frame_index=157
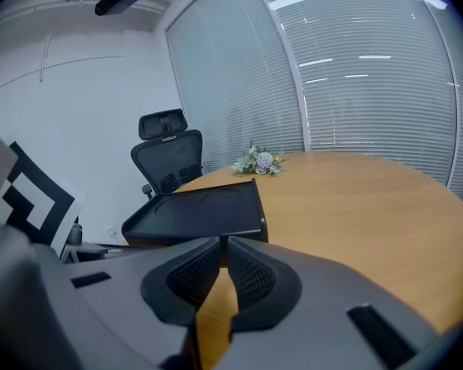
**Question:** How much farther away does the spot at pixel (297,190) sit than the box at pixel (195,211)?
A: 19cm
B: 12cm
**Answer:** B

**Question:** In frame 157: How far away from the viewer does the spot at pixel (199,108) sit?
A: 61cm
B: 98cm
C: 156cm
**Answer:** B

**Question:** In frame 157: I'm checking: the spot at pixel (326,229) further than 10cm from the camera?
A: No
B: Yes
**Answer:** B

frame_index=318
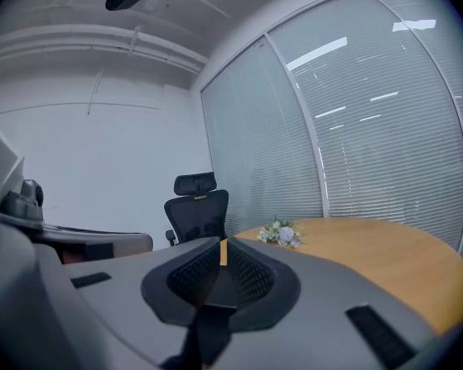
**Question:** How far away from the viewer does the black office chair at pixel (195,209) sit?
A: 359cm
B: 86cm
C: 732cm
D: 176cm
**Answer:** B

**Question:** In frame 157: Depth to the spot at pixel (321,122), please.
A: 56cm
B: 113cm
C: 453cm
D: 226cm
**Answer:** A

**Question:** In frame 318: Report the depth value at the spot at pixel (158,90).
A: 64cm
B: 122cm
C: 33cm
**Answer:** B

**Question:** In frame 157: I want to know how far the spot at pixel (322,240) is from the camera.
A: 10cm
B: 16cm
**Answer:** B

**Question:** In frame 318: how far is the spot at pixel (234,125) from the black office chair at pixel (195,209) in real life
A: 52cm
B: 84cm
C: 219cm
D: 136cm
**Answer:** B

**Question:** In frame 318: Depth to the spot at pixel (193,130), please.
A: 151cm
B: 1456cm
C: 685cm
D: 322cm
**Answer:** A

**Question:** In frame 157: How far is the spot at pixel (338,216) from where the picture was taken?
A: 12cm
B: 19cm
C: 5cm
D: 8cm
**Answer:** B

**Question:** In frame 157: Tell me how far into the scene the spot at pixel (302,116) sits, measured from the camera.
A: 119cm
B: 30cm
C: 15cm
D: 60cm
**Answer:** D

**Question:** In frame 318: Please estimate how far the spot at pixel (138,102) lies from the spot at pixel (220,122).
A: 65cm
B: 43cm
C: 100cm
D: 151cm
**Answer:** C

